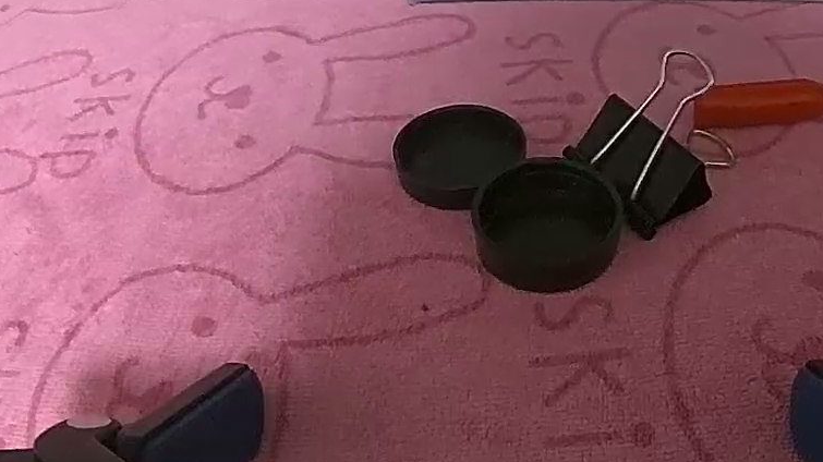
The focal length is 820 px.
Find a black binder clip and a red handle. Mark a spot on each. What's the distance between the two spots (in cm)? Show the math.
Black binder clip: pixel (660, 180), depth: about 19.1 cm
Red handle: pixel (775, 100), depth: about 21.7 cm
Gap in the image plane: about 4.3 cm
Depth gap = 21.7 - 19.1 = 2.6 cm
Distance = sqrt(gap in the image plane^2 + depth gap^2) = sqrt(4.3^2 + 2.6^2) = 5.0 cm
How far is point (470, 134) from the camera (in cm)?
21.2
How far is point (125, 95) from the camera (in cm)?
23.7
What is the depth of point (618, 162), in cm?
19.7
